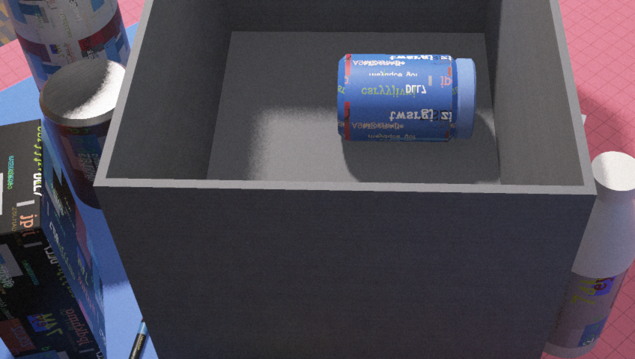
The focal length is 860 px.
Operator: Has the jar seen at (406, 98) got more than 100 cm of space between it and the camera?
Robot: no
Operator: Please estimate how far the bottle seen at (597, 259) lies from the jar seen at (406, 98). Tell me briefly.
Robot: Roughly 23.1 cm in a straight line.
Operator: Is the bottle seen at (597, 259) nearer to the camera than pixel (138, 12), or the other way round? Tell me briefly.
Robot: The bottle seen at (597, 259), I think.
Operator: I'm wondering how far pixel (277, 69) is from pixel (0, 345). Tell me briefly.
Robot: They're about 35.1 cm apart.
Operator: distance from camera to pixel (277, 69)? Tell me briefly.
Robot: 81.7 cm, roughly.
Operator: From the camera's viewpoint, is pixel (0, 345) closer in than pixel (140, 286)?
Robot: no
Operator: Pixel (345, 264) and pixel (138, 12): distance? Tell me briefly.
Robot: Just about 49.2 cm.
